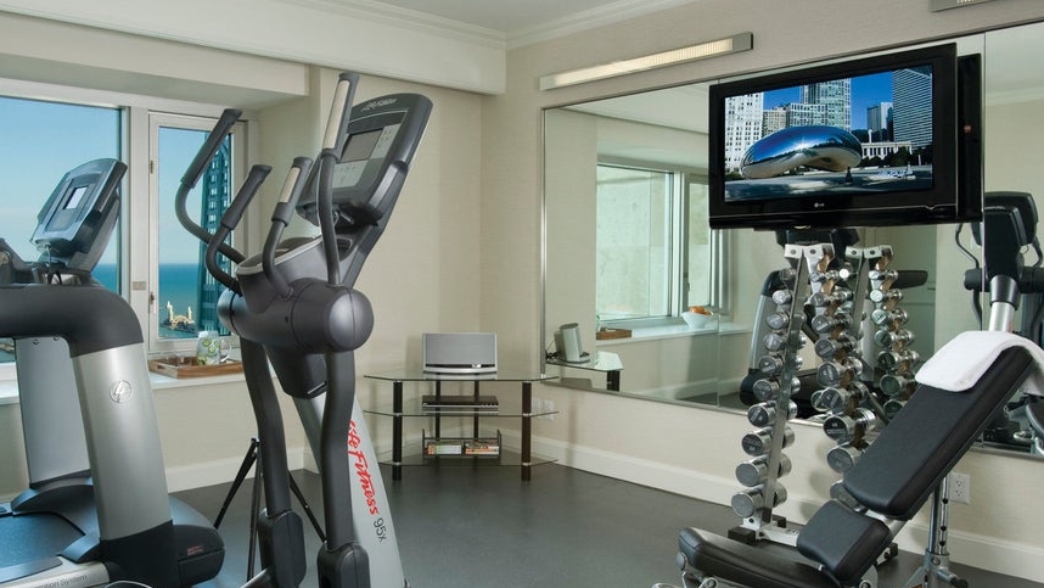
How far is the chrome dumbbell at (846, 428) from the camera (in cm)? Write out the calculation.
Edge pixels: (824, 432), (877, 422)
Real span ≈ 21.4 cm
Apparent span = sqrt((877 - 824)^2 + (432 - 422)^2) = 54 px
Focal length ≈ 910 px
Depth = focal length * real span / apparent span = 910 * 21.4 / 54 = 360.6 cm
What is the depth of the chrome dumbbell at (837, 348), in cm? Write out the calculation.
Edge pixels: (815, 350), (854, 345)
Real span ≈ 15.9 cm
Apparent span = sqrt((854 - 815)^2 + (350 - 345)^2) = 39 px
Depth = focal length * real span / apparent span = 910 * 15.9 / 39 = 371.0 cm
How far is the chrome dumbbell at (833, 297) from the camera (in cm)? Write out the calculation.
Edge pixels: (810, 303), (852, 295)
Real span ≈ 16.9 cm
Apparent span = sqrt((852 - 810)^2 + (303 - 295)^2) = 43 px
Depth = focal length * real span / apparent span = 910 * 16.9 / 43 = 357.7 cm
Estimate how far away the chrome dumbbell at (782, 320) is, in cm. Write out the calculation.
Edge pixels: (765, 320), (804, 320)
Real span ≈ 15.8 cm
Apparent span = 804 - 765 = 39 px
Depth = focal length * real span / apparent span = 910 * 15.8 / 39 = 368.7 cm
